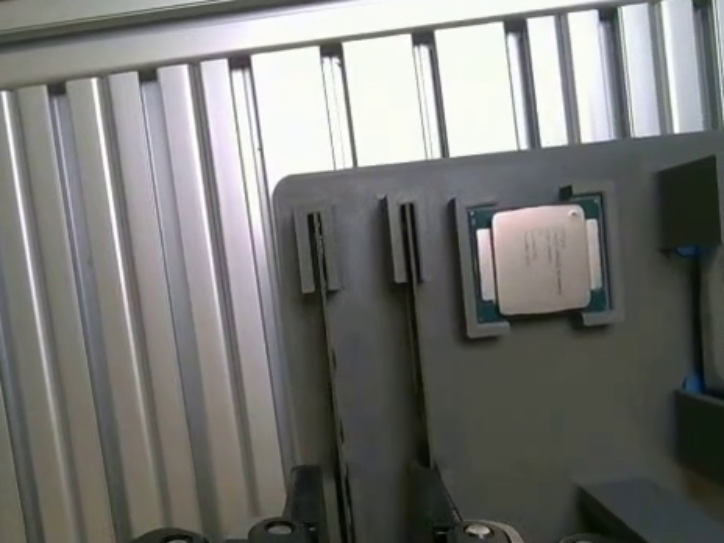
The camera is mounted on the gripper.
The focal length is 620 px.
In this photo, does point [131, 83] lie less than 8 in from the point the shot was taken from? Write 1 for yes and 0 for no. 0
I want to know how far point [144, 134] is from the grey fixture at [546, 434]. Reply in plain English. roughly 8.6 in
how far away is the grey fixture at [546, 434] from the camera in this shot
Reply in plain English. I'd estimate 10.4 in.
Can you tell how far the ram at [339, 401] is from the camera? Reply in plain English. Roughly 10.2 in.
